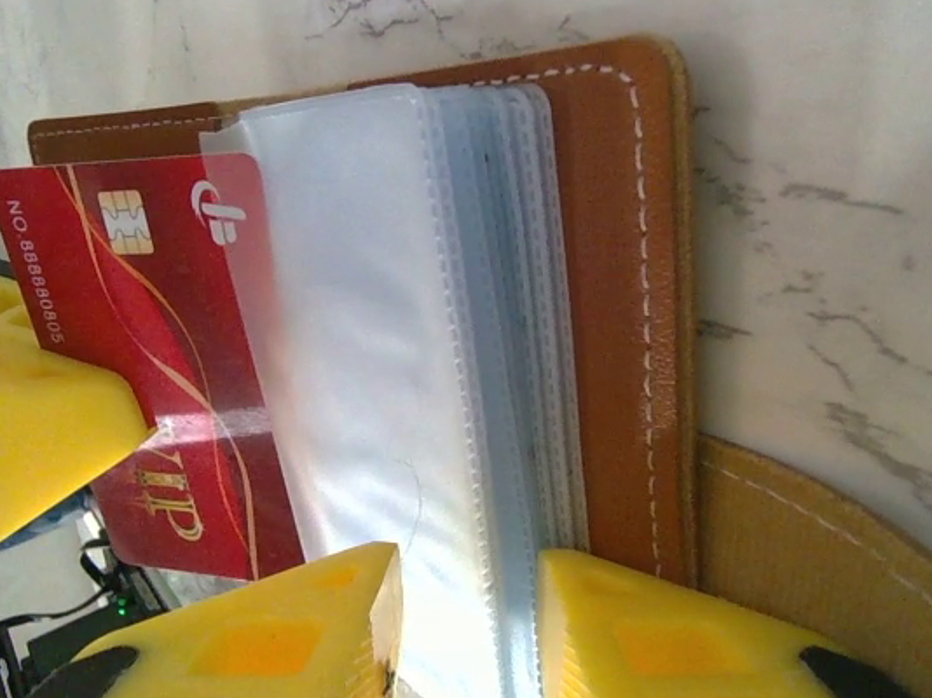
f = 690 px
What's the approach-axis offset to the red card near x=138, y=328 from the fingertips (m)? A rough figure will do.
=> 0.04
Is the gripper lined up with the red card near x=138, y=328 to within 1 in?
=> no
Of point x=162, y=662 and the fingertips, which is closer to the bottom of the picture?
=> point x=162, y=662
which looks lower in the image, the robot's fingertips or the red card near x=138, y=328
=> the robot's fingertips
